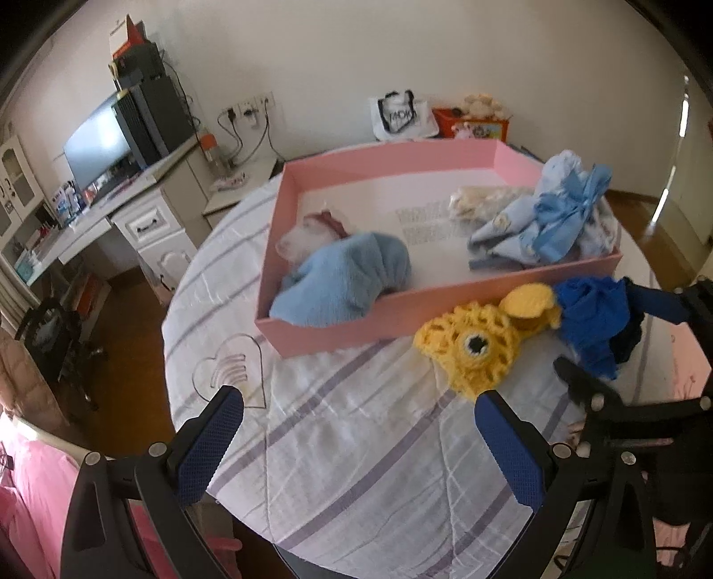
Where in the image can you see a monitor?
(103, 147)

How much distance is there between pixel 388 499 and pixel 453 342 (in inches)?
4.39

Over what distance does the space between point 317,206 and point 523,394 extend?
31.9cm

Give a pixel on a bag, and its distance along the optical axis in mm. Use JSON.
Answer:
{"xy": [401, 116], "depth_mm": 1079}

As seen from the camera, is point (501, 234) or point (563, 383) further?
point (501, 234)

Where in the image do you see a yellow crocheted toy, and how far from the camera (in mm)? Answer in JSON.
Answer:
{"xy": [477, 343], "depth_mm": 169}

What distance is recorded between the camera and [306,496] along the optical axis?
6.43 inches

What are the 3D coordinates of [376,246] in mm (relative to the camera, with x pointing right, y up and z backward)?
(12, 45, -185)

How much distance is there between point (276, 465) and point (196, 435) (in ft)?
0.428

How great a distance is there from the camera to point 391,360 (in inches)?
8.07

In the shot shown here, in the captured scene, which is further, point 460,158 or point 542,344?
point 460,158

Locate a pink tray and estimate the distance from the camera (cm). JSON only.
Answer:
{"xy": [339, 332], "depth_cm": 20.3}

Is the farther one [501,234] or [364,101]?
[364,101]

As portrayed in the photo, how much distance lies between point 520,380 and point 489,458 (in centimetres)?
6.3

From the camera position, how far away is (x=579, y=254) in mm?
180

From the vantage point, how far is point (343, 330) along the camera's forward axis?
201 millimetres

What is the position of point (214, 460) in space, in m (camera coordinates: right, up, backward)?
(-0.049, -0.050, -0.076)

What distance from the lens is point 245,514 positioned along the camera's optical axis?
0.535ft

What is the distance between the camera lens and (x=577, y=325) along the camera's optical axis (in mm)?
159

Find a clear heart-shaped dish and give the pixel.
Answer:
[230, 370]

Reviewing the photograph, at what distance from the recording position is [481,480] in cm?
14.2

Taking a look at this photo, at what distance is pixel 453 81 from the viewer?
103.1 cm
